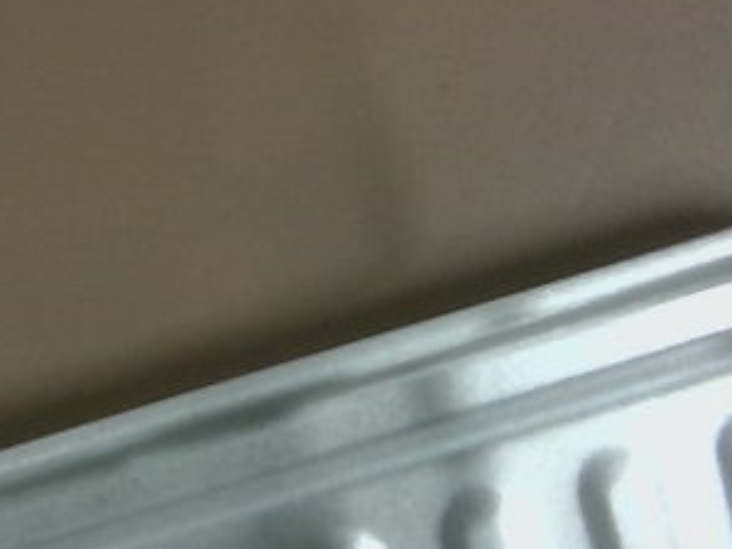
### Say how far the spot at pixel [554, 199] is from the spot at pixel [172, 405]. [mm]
60 mm

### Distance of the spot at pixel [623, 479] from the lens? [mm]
161 mm

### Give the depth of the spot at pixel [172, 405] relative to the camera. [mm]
144 mm

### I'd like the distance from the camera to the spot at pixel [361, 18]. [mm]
155 mm

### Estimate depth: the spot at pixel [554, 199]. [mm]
161 mm

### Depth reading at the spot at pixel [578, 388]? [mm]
160 mm

